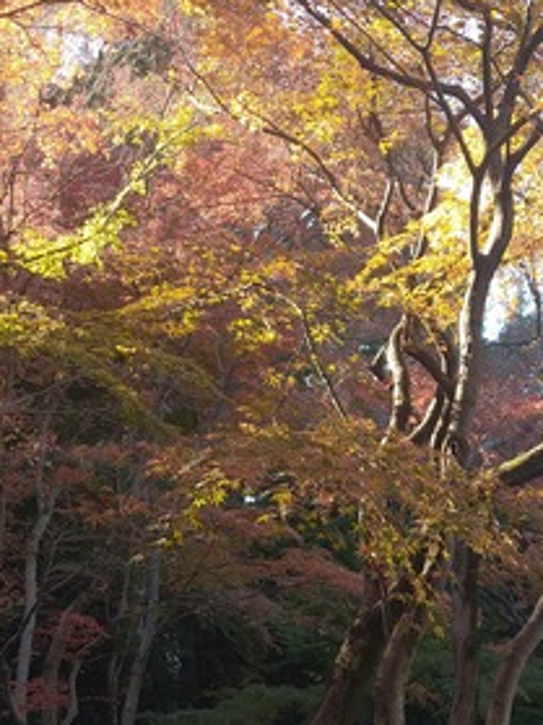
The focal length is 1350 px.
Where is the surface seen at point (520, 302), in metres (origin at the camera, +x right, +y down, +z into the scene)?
(2.33, -0.56, 12.53)

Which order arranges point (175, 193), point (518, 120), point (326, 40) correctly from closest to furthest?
1. point (518, 120)
2. point (326, 40)
3. point (175, 193)

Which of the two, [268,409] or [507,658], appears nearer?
[507,658]

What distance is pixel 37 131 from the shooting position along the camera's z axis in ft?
38.1

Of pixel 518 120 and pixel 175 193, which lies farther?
pixel 175 193

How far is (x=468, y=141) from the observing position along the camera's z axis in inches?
331

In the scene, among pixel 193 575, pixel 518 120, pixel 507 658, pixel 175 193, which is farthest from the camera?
pixel 193 575

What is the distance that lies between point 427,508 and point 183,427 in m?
7.89

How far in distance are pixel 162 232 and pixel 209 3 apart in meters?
4.52

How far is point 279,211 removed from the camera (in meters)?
11.4

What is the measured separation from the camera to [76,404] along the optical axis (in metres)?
14.0

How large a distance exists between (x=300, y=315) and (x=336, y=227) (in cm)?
259

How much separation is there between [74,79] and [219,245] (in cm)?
524

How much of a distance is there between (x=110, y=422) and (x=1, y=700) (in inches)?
269

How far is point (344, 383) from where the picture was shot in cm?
988

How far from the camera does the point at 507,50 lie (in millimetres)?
7832

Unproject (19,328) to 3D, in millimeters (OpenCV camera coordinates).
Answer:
(-1693, -218, 9338)

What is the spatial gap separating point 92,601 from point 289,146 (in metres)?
9.95

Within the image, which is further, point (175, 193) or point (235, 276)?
point (175, 193)

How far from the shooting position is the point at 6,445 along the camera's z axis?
13498 millimetres

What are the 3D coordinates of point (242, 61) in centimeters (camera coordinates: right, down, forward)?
(-17, -188, 866)

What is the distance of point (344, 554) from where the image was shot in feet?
63.2

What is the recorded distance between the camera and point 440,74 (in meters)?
8.37
